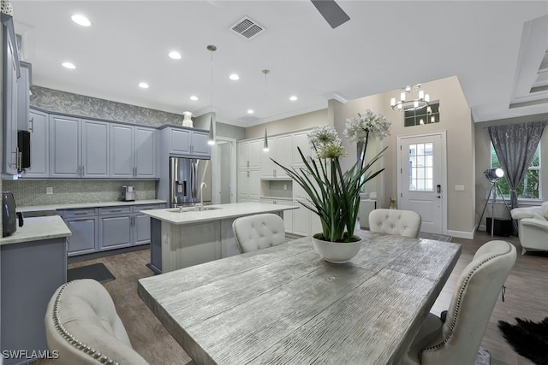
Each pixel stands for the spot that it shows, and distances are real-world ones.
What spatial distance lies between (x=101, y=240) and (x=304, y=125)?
4.44 m

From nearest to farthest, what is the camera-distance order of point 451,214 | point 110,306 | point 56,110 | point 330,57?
point 110,306
point 330,57
point 56,110
point 451,214

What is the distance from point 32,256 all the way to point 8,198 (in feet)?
1.49

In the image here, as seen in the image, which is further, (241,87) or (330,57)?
(241,87)

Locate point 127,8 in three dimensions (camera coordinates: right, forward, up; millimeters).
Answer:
(-1354, 2232, 1603)

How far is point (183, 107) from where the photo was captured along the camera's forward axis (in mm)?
5195

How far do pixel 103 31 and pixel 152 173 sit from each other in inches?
109

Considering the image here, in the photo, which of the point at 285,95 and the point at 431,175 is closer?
the point at 285,95

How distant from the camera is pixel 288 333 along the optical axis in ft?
2.48

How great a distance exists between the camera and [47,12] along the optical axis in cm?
229

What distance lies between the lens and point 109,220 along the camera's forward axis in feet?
13.1

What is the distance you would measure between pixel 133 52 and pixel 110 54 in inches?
12.3

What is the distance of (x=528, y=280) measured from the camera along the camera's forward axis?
2.98 meters

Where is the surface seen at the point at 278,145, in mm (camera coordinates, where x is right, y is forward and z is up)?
(104, 5332, 811)

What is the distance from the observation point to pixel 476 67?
316 centimetres

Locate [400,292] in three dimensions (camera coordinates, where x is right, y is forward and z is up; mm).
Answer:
(543, 1040, -475)

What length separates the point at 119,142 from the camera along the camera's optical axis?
14.4 ft

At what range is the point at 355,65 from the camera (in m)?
3.23

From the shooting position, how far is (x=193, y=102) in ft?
16.0

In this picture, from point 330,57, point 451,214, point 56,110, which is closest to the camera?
point 330,57

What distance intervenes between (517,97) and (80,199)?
8283mm

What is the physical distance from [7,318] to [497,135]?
830cm

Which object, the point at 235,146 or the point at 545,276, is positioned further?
the point at 235,146
